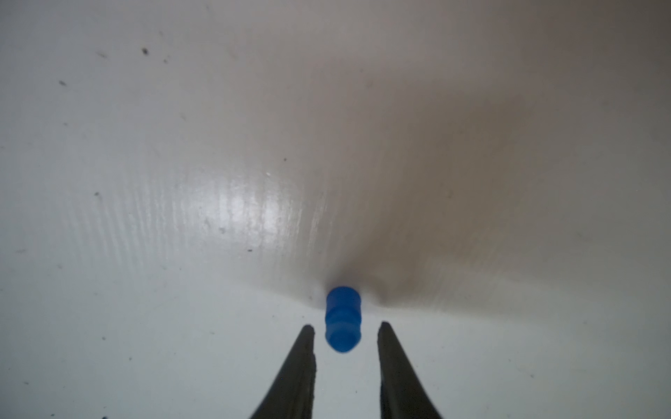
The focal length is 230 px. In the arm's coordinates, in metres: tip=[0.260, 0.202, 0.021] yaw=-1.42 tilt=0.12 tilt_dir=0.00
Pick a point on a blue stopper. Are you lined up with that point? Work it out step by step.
Blue stopper: pixel (343, 300)
Where the gripper would land: (342, 339)
Offset right in the image ≈ 0.002 m
Offset up in the image ≈ 0.011 m
Image right, in the arm's axes = (cos(yaw), sin(yaw)) = (cos(-1.42), sin(-1.42)) = (0.150, -0.989)
Image up, in the arm's axes = (-sin(yaw), cos(yaw)) = (0.989, 0.150)
Move = offset right · image right + offset up · image up = 0.002 · (0.150, -0.989) + 0.011 · (0.989, 0.150) = (0.011, 0.000) m
New position = tip + move = (0.260, 0.202) + (0.011, 0.000) = (0.271, 0.202) m
Length of the move = √(0.011² + 0.000²) = 0.011 m
Lined up (within 0.02 m)? 0.011 < 0.02, so yes
